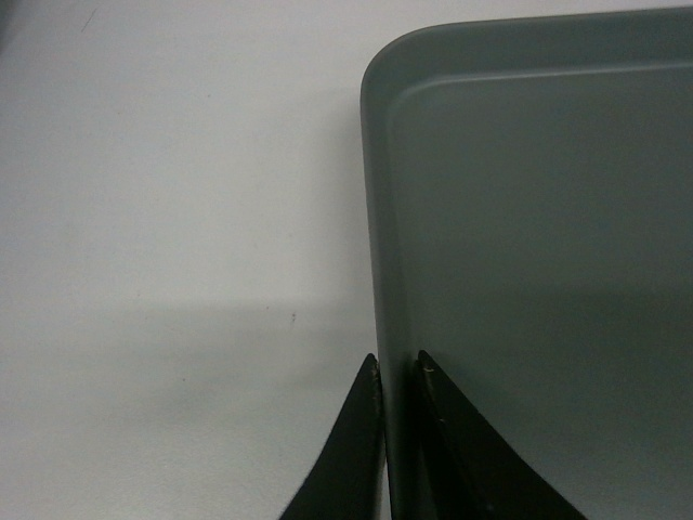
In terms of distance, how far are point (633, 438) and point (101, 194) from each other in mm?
178

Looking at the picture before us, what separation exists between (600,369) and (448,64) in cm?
11.1

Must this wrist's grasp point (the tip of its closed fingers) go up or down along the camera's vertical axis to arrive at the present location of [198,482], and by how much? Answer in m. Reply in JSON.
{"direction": "down", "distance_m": 0.030}

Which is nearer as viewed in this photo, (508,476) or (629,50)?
(508,476)

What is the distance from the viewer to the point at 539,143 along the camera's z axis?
0.139 m

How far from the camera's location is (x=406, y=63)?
15.0 centimetres

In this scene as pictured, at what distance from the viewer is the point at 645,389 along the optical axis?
0.098 metres

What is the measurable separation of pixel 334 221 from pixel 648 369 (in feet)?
0.309

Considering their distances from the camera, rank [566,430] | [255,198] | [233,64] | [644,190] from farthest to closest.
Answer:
1. [233,64]
2. [255,198]
3. [644,190]
4. [566,430]

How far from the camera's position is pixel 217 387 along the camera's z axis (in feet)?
0.387

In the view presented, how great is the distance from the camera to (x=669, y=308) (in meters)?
0.107

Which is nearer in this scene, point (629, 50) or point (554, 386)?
point (554, 386)

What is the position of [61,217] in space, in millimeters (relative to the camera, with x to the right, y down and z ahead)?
(-104, -18, 154)

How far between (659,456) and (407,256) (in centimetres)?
7.3

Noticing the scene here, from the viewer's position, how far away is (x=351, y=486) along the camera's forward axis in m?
0.062

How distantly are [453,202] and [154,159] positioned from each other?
0.113 m

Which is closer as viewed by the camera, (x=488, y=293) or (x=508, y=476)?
(x=508, y=476)

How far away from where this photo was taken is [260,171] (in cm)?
15.8

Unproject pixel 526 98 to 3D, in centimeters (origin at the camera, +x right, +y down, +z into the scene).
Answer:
(6.0, -5.8, 15.0)

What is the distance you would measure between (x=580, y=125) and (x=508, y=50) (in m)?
0.036

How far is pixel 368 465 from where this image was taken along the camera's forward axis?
0.219 feet

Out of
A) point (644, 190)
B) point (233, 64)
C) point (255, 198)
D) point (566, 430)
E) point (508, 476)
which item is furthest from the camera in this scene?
point (233, 64)

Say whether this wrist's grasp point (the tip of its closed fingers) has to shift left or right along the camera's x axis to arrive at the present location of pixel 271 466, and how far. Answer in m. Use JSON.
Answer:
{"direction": "left", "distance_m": 0.029}

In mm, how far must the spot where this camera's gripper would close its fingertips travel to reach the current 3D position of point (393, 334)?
7

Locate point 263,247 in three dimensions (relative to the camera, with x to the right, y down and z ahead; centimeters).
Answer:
(-2.9, -0.6, 13.9)

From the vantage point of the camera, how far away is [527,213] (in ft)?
0.412

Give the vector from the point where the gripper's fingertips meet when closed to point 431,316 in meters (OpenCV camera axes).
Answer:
(0.011, -0.010, 0.012)
